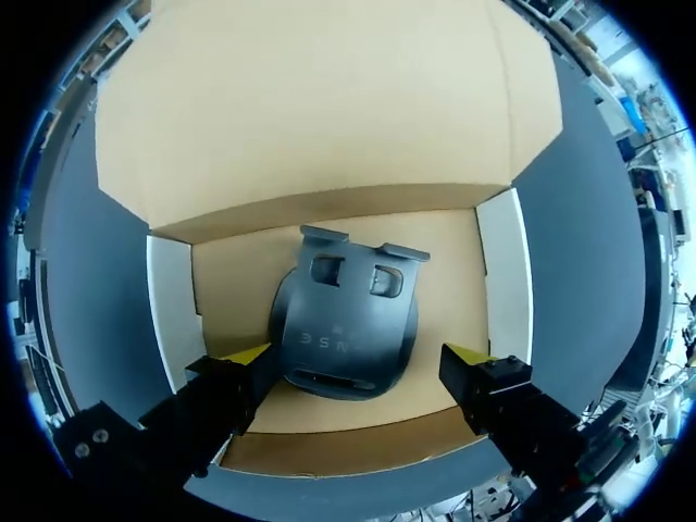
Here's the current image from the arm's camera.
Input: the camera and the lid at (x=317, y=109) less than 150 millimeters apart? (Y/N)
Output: Y
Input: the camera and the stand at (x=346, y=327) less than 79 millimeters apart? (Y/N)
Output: N
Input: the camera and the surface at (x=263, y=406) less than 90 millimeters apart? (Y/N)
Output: N
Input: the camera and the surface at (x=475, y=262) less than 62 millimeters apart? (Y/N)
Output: N
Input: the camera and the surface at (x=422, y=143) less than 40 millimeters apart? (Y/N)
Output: N
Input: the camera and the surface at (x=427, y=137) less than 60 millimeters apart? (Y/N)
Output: N
